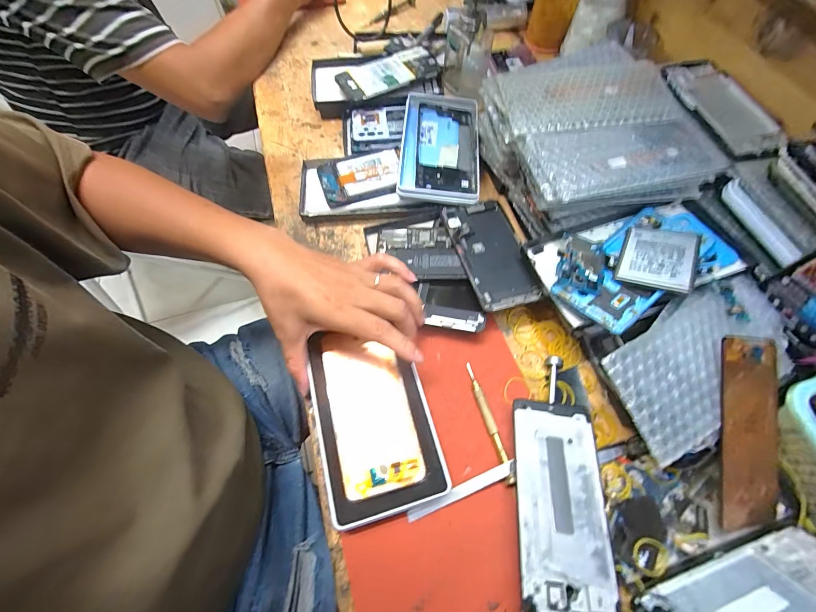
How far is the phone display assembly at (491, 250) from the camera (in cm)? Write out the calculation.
Edge pixels: (469, 206), (515, 307)
True size ≈ 12.4 cm
Size in pixels = √((515 − 469)² + (307 − 206)²) = 111 px
Focal length ≈ 340 px
Depth = focal length × true size ÷ size in pixels = 340 × 12.4 ÷ 111 = 38.0 cm
